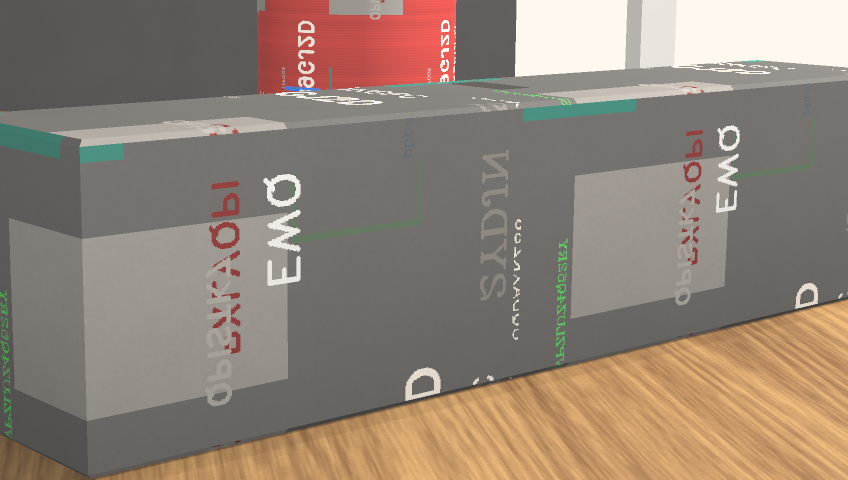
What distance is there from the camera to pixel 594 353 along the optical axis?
0.272 m

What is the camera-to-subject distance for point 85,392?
208 millimetres

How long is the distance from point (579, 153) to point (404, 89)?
0.032 meters

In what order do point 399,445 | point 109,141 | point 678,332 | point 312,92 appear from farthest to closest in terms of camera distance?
point 678,332 > point 312,92 > point 399,445 > point 109,141

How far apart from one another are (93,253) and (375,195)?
0.046 meters

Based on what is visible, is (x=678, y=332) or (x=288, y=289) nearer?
(x=288, y=289)

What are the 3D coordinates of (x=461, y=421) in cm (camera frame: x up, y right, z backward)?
(-2.6, 0.5, -23.8)

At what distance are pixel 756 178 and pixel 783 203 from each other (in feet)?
0.033

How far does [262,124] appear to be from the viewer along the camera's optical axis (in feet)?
0.725

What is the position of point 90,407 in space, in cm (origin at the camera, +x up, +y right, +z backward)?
(-2.1, -4.3, -20.9)

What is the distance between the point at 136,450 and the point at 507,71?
0.654m

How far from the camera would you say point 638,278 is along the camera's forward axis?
0.909 ft

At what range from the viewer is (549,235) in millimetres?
261

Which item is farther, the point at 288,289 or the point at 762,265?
the point at 762,265

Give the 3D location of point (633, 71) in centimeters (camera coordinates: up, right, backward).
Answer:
(3.2, 4.0, -31.3)

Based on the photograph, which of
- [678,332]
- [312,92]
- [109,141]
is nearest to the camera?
[109,141]

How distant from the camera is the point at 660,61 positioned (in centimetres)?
206.2

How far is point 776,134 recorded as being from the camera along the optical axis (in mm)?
297

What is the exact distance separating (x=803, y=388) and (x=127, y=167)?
11.5cm

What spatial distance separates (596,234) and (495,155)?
0.028 m

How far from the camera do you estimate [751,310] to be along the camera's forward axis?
0.300 m

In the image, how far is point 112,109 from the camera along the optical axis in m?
0.237

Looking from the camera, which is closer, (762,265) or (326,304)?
(326,304)
